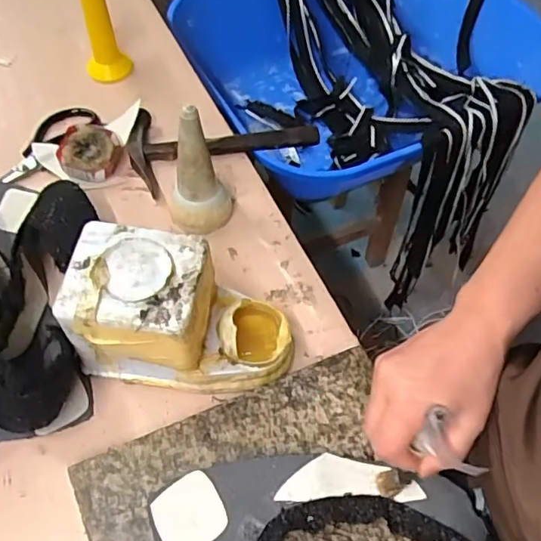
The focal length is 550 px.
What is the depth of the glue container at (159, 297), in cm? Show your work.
Edges: (53, 303), (293, 336)
Physical size ~ 22.8 cm
Apparent size = sqrt((293 - 53)**2 + (336 - 303)**2) = 242 px
Distance from the camera = focal length * physical size / apparent size = 550 * 22.8 / 242 = 51.8 cm
